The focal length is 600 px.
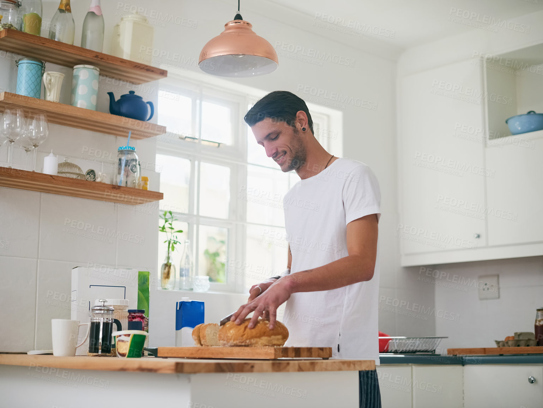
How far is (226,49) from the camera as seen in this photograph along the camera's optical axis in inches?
88.3

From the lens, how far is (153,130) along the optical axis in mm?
2725

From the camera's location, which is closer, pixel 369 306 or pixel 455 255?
pixel 369 306

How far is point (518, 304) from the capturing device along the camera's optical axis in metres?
3.68

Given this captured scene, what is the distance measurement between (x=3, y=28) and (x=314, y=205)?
1.50 metres

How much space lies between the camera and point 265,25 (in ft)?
11.6

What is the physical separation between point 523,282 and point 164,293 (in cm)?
221

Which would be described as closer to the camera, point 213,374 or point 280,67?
point 213,374

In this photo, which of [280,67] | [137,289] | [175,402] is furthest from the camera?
[280,67]

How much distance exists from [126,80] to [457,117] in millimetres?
2053

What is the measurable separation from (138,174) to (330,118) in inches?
63.6

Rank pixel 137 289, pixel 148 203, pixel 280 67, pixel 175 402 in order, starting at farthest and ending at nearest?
pixel 280 67 → pixel 148 203 → pixel 137 289 → pixel 175 402

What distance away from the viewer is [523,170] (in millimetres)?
3413

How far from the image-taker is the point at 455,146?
3.75 m

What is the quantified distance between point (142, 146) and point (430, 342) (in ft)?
6.24

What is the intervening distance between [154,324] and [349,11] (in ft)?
7.04

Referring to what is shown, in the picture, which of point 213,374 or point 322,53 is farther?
point 322,53

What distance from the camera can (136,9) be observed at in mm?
2851

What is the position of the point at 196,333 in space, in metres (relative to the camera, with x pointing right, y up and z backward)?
(-0.18, -0.31, -1.46)

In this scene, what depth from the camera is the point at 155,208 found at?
2846 millimetres

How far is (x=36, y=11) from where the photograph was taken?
97.9 inches

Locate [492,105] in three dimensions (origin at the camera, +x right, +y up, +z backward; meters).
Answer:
(1.35, 0.60, -3.66)

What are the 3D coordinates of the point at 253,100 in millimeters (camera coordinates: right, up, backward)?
(-106, 611, -3590)
